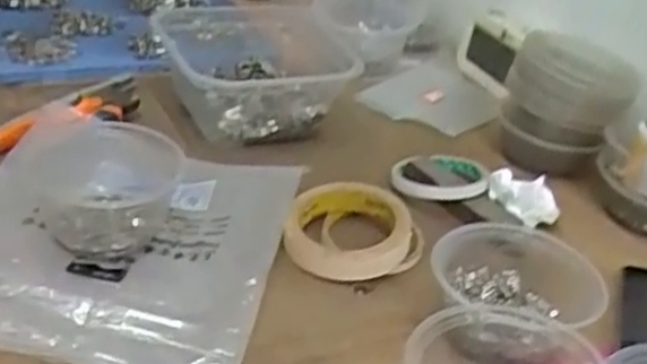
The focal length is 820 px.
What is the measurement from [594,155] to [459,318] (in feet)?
1.076

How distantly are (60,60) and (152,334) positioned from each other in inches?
15.57

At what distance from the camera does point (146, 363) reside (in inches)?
20.19

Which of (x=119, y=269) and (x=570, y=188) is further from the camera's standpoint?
(x=570, y=188)

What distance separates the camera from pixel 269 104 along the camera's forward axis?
0.758 metres

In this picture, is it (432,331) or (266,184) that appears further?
(266,184)

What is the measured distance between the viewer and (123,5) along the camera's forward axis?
98.7 cm

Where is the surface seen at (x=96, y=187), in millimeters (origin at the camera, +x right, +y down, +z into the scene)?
(-175, 4, 637)

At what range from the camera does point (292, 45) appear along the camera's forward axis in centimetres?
87.6

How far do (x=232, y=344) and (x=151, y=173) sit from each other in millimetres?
197

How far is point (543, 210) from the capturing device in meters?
0.691

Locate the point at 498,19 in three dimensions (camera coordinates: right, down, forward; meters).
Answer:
(0.191, -0.177, 0.898)

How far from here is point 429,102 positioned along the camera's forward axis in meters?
0.877

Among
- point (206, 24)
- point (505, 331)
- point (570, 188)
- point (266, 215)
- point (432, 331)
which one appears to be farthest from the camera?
point (206, 24)

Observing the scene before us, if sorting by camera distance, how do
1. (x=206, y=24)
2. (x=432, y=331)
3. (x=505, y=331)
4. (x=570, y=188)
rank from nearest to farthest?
(x=432, y=331) < (x=505, y=331) < (x=570, y=188) < (x=206, y=24)

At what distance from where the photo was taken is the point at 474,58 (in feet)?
3.119

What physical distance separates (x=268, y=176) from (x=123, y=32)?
1.004 feet

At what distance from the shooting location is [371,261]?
23.93 inches

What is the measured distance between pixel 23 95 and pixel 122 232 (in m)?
0.235

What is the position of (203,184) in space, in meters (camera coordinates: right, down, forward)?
(-0.099, 0.002, 0.676)

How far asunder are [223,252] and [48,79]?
31.1cm

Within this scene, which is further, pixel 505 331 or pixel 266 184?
pixel 266 184

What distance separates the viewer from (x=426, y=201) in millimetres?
680
